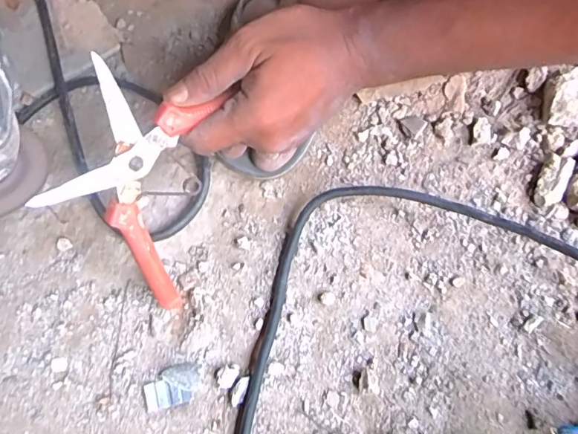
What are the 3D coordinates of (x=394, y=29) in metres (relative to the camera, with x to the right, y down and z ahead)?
(0.061, -0.108, 0.272)

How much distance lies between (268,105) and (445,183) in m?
0.17

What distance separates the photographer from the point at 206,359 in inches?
13.20

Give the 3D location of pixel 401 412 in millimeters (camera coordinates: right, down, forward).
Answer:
(76, 132, 319)

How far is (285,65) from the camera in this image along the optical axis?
276 mm

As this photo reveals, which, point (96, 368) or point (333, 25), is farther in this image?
point (96, 368)

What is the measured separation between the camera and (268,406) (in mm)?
323

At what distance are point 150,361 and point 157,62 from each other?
9.93 inches

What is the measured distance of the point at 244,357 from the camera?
13.23 inches

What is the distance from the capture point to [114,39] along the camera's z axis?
421mm

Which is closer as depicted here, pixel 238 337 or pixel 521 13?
pixel 521 13

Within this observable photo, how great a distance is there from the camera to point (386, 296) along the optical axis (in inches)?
13.56

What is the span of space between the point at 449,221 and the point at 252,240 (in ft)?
0.50

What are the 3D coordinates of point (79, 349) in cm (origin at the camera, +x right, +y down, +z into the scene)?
(-15.2, 9.6, 34.0)

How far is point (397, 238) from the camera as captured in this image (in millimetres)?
361

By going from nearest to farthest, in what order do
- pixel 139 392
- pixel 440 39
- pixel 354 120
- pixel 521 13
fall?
1. pixel 521 13
2. pixel 440 39
3. pixel 139 392
4. pixel 354 120

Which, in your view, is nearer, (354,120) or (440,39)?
(440,39)

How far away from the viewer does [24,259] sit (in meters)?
0.36

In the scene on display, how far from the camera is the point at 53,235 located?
0.37 metres

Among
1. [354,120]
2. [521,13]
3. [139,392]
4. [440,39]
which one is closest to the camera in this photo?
[521,13]

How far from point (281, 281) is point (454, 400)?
0.14m

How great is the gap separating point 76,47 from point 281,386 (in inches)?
13.21

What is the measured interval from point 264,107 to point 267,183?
106mm
